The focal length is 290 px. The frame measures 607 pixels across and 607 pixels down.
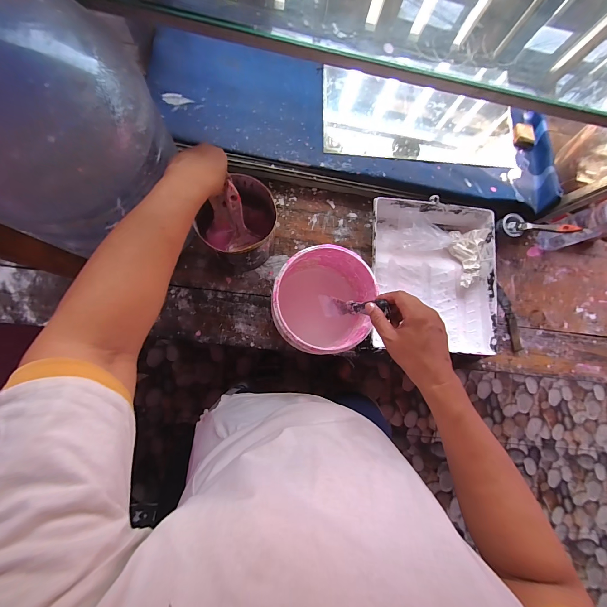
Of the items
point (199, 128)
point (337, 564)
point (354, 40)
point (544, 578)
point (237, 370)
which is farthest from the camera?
point (237, 370)

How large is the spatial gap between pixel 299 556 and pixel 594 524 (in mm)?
2151

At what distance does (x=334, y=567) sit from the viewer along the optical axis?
7.99 inches

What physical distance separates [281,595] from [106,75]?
479 millimetres

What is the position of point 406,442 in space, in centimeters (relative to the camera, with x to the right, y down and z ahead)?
(49.6, 67.1, 138.5)

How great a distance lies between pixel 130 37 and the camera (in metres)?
0.63

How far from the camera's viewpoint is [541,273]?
765mm

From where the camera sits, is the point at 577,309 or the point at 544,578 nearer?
the point at 544,578

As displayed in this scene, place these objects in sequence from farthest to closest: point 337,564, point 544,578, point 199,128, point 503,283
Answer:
point 503,283 > point 199,128 > point 544,578 > point 337,564

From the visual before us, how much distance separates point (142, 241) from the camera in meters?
0.30

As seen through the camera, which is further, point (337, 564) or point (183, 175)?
point (183, 175)

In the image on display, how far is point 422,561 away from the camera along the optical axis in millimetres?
235

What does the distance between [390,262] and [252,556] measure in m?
0.61

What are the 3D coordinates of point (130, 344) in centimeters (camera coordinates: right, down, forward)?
(-17.0, 4.1, 28.1)

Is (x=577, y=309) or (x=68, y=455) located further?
(x=577, y=309)

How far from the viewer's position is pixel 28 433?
0.18 meters

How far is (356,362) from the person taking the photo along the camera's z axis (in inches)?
56.91

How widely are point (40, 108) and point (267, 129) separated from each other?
0.49 m

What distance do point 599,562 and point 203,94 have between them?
2.54m

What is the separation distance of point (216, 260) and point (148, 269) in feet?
1.23

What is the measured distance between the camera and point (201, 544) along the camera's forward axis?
0.659ft

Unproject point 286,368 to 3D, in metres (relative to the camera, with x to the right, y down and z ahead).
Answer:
(-0.079, 0.313, 1.374)

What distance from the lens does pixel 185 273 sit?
2.142 ft
